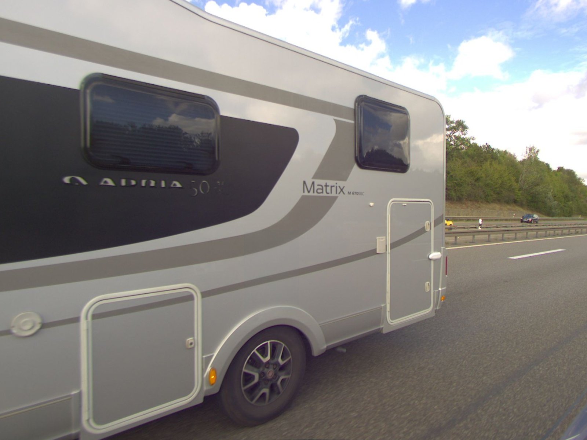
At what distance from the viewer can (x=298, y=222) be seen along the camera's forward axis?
2764 mm

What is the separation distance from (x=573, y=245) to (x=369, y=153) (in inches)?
783

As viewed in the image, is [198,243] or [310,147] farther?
[310,147]

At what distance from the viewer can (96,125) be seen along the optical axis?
6.54 feet

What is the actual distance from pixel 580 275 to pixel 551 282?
6.04ft

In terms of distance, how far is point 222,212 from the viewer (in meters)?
2.35

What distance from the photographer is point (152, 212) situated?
6.82 feet

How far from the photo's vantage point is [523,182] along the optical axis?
74458mm

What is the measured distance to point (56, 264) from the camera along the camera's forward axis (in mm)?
1790

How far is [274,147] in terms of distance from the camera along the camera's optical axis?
104 inches

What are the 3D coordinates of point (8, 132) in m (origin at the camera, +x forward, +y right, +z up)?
(1.77, -1.33, 0.40)

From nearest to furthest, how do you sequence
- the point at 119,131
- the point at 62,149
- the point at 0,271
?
the point at 0,271
the point at 62,149
the point at 119,131

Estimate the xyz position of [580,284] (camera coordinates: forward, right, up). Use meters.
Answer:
(7.52, 6.16, -1.33)

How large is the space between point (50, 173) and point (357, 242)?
221 centimetres

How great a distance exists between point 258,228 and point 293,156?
0.61 meters

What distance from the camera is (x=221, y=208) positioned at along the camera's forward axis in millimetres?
2351

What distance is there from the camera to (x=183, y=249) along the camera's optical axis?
7.17 feet

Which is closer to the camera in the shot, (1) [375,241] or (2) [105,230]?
(2) [105,230]

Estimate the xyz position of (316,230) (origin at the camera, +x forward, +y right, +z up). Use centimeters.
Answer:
(285, 18, -8)

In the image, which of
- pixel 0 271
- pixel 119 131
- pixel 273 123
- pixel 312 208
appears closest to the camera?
pixel 0 271

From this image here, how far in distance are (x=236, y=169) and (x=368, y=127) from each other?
54.5 inches

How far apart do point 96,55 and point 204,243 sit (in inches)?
43.8

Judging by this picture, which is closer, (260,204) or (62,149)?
(62,149)
